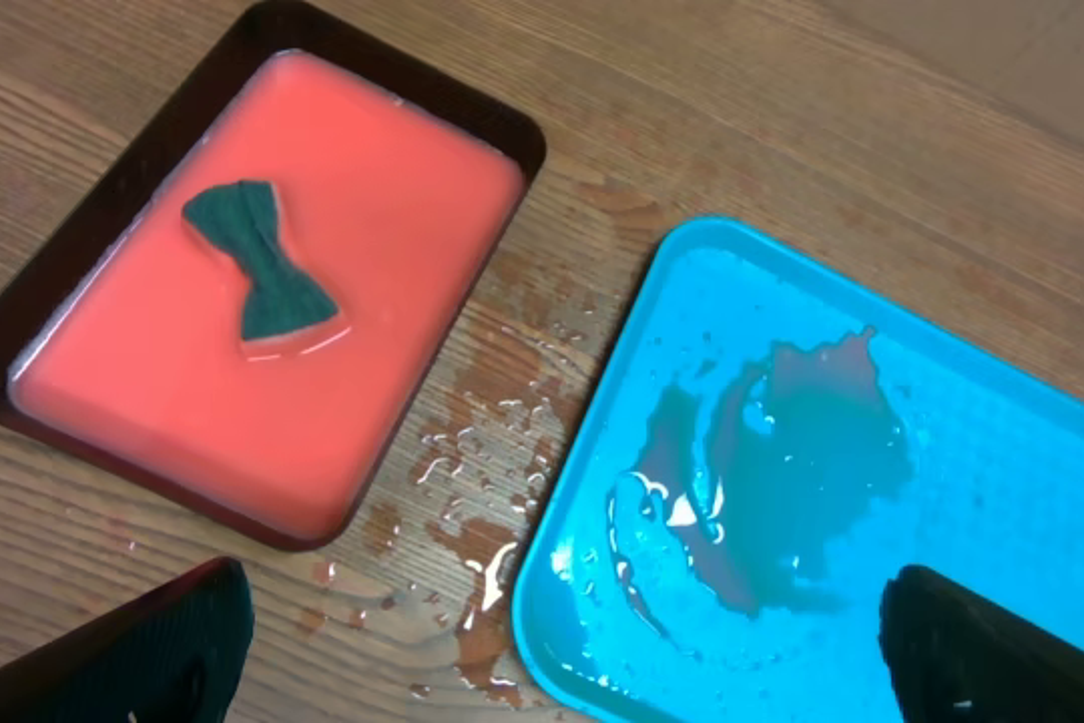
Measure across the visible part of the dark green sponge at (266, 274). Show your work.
Actual size ≈ 8.2 cm
Opposite edges: (224, 185), (293, 330)
Size in pixels = √((293 - 224)² + (330 - 185)²) = 161 px
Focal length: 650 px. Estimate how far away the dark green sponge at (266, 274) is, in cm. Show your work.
Depth = focal length · actual size / size in pixels = 650 · 8.2 / 161 = 33.1 cm
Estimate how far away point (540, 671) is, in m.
0.320
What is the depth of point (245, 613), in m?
0.095
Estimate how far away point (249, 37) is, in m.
0.367
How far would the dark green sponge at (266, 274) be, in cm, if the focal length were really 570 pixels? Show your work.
Depth = focal length · actual size / size in pixels = 570 · 8.2 / 161 = 29.0 cm
